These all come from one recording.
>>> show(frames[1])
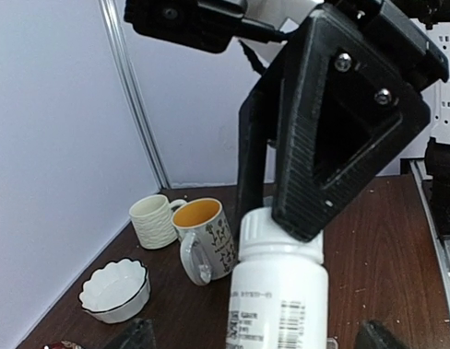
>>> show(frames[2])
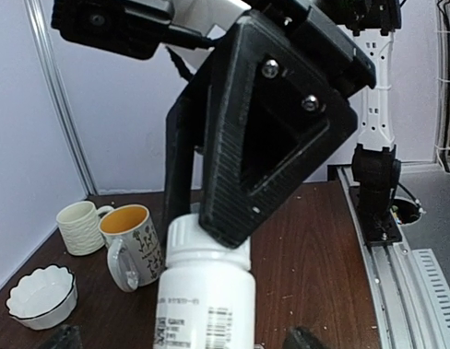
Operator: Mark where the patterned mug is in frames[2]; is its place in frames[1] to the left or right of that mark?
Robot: Right
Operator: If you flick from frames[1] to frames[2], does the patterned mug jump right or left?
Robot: Left
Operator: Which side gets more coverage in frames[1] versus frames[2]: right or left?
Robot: Left
